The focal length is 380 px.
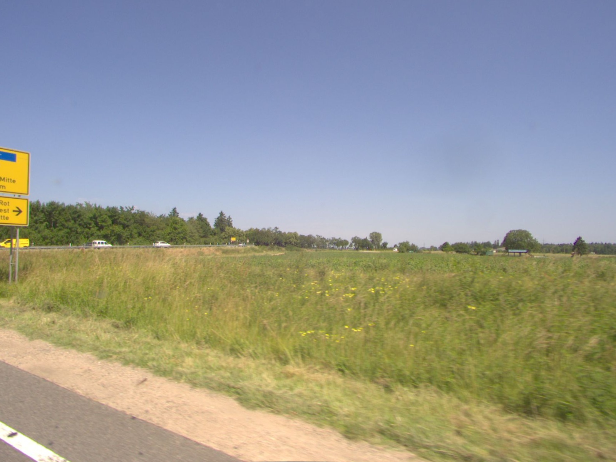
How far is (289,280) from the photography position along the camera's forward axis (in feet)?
31.8

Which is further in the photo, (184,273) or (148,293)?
(184,273)

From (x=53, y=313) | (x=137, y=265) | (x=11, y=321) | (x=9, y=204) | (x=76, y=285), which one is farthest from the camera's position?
(x=9, y=204)

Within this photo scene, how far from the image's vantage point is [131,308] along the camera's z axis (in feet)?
25.0

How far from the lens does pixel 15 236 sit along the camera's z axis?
72.1m

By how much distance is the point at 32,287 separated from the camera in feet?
32.5

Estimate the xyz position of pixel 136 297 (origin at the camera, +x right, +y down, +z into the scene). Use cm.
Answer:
(-369, 138, 797)

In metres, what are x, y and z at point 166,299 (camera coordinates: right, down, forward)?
(-3.35, 1.55, 8.77)

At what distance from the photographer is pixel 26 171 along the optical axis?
1215 centimetres

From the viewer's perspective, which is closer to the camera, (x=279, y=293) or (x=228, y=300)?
(x=228, y=300)

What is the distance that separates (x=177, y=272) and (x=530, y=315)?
26.1 feet

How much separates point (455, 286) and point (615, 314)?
110 inches

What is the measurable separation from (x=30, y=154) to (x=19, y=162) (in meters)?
0.43

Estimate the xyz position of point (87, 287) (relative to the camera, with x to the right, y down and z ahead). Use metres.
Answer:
(-5.44, 1.34, 9.08)

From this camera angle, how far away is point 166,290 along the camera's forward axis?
8.41 metres

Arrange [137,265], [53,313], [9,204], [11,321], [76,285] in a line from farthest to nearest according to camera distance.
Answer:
[9,204] → [137,265] → [76,285] → [53,313] → [11,321]

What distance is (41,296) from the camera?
902 cm

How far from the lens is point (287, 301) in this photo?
771 centimetres

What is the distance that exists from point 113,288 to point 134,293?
107 cm

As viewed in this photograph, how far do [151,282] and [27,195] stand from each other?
22.8 feet

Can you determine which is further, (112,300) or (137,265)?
(137,265)

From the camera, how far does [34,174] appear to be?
1232 centimetres

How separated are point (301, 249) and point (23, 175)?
50.5 feet
